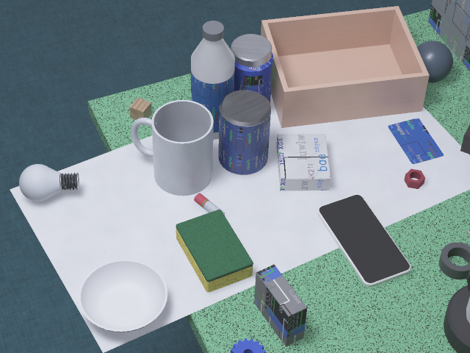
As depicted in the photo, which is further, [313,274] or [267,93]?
[267,93]

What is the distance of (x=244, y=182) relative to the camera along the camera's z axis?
164.8 centimetres

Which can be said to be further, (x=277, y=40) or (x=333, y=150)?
(x=277, y=40)

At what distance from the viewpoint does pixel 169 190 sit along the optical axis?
162.5 centimetres

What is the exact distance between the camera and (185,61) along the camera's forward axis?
2.954 metres

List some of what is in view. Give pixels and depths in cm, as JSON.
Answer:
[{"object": "card", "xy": [416, 140], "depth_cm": 171.2}, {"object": "mug", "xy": [180, 158], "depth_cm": 156.9}]

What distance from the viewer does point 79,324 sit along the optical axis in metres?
2.388

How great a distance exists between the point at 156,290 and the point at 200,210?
0.534 ft

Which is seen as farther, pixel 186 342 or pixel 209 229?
pixel 186 342

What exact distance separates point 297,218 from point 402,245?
15.3cm

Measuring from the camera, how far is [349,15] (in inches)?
70.66

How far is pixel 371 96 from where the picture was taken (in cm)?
171.1

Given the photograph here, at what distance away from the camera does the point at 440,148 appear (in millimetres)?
1703

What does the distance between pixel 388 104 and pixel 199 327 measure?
0.491 metres

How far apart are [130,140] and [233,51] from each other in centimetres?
20.9

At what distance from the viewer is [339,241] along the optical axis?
1.566 m

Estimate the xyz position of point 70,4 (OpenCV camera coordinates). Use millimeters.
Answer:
(-456, -476, 3101)

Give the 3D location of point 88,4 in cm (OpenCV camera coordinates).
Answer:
(-40.5, -47.4, 310.1)
